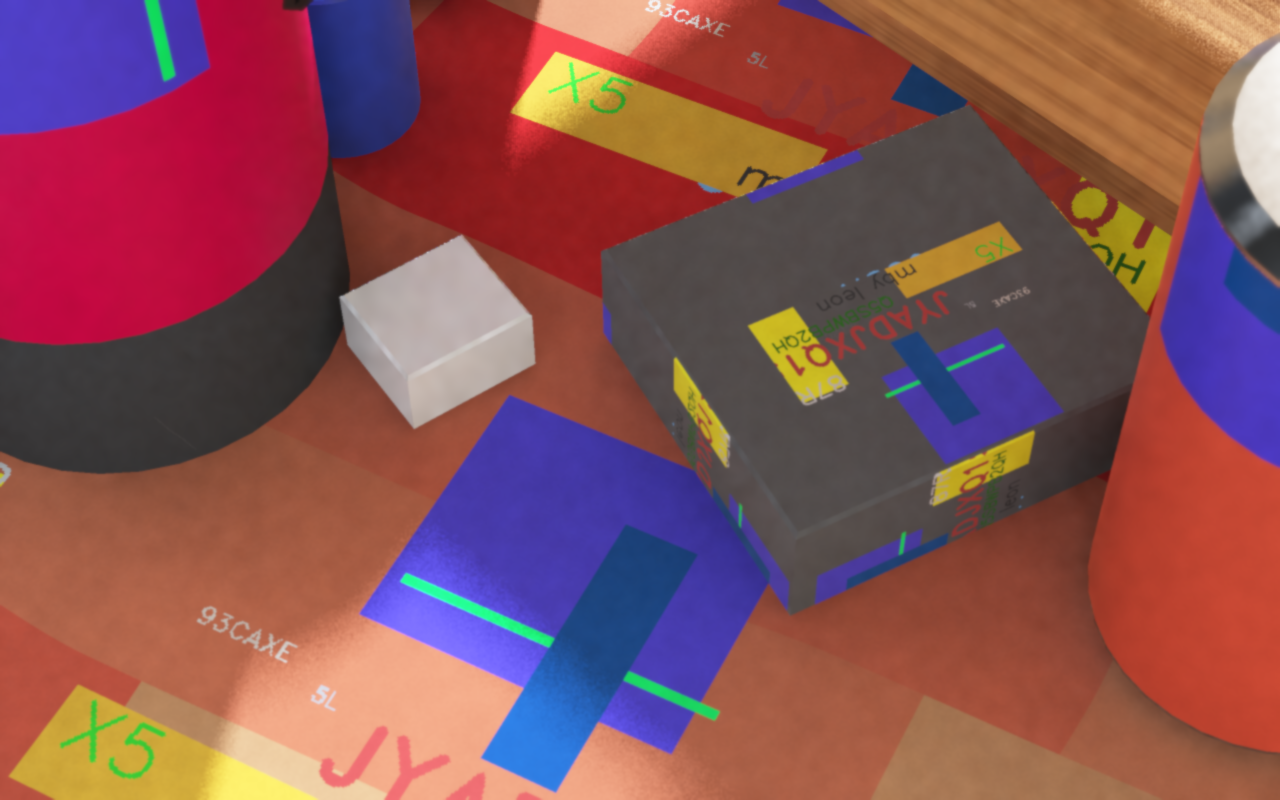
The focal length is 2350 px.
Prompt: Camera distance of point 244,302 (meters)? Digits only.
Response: 0.431

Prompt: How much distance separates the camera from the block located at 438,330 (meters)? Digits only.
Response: 0.452

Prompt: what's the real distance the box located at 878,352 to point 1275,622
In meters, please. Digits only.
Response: 0.093

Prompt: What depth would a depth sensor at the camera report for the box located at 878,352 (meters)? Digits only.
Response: 0.435

